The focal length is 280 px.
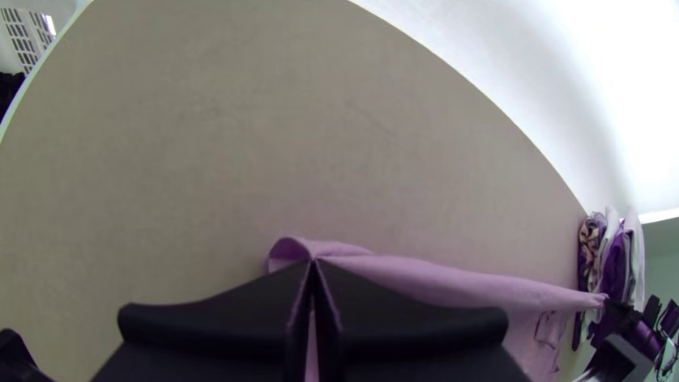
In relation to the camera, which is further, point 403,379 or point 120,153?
point 120,153

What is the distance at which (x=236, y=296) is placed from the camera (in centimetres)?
5.8

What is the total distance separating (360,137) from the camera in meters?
0.231

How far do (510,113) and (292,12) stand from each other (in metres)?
0.405

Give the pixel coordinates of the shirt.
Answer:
(460, 281)

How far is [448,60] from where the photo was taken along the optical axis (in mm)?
383

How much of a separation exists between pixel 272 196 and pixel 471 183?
218mm

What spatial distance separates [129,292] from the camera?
0.446ft

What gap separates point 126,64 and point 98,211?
0.385 feet

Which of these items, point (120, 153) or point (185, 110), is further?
point (185, 110)

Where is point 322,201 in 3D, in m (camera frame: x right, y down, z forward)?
(-0.013, 0.007, 0.206)

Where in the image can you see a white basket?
[63,2]

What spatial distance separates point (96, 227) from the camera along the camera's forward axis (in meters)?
0.132

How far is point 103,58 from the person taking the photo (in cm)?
14.5

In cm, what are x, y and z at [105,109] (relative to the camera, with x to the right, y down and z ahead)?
(-16.9, -6.1, 14.5)

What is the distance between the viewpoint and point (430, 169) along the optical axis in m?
0.261

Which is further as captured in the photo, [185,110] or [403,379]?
[185,110]

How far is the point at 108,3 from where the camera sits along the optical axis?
14.7 cm
